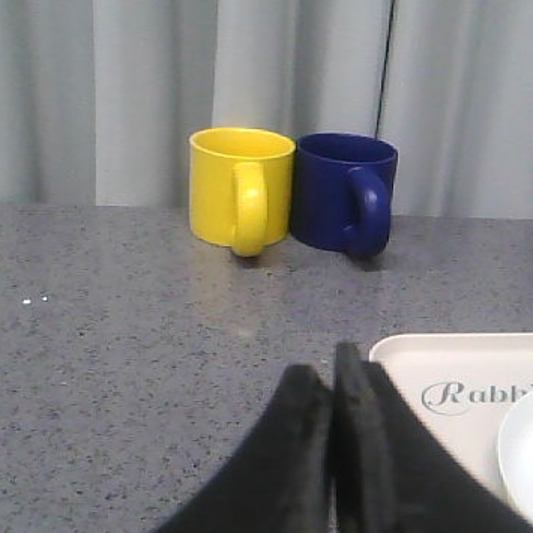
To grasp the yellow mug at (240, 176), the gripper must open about 8.4 centimeters.
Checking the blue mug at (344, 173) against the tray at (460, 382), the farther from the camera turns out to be the blue mug.
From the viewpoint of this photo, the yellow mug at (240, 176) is 57.1 centimeters away.
